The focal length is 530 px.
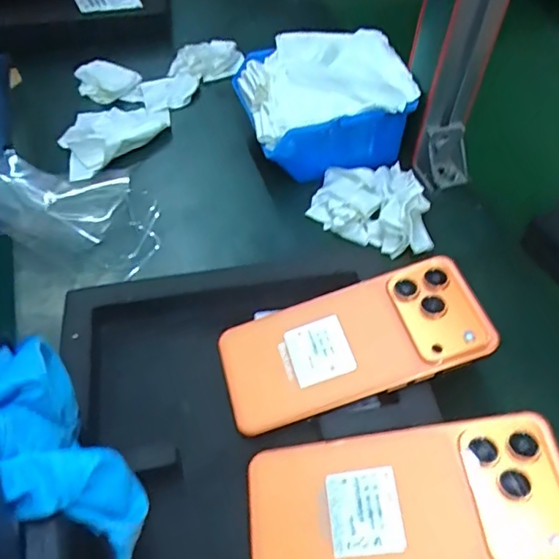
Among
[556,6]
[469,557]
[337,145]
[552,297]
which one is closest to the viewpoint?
[469,557]

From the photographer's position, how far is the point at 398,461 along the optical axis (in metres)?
0.291

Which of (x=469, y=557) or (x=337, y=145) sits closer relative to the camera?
(x=469, y=557)

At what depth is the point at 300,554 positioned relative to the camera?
0.274 metres

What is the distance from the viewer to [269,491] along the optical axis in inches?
11.74

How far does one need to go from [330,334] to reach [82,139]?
299 millimetres

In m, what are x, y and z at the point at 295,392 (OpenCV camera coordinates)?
(0.010, 0.069, 0.327)

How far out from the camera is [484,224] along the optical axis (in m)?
0.434

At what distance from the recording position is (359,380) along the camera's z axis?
32.2 cm

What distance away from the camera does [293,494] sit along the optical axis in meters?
0.294

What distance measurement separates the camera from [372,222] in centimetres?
43.2

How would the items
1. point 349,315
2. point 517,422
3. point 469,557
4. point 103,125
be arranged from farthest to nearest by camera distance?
point 103,125
point 349,315
point 517,422
point 469,557

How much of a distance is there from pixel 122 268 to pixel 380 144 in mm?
238

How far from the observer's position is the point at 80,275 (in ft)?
1.348

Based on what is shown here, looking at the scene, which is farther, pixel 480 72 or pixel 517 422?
pixel 480 72

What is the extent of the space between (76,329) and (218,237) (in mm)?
168

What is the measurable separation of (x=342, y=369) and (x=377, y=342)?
2.8cm

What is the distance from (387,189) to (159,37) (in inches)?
14.92

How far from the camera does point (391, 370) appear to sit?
317 millimetres

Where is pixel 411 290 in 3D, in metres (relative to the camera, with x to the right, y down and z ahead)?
(0.085, 0.007, 0.345)

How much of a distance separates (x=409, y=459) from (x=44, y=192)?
1.173ft

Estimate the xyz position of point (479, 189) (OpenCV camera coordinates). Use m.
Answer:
(0.172, -0.078, 0.459)
